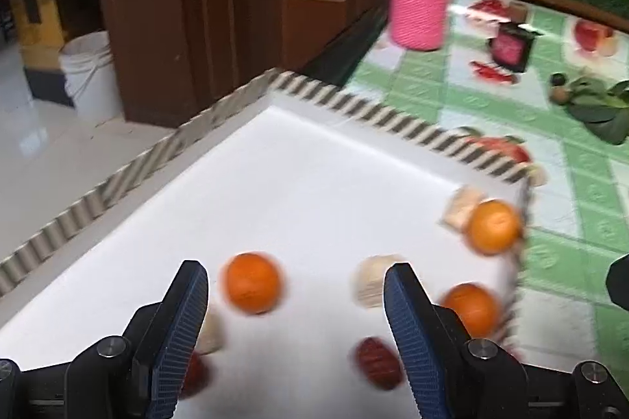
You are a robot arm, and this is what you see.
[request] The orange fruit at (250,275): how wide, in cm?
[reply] Approximately 2.8 cm
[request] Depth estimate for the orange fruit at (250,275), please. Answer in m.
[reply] Approximately 0.186 m
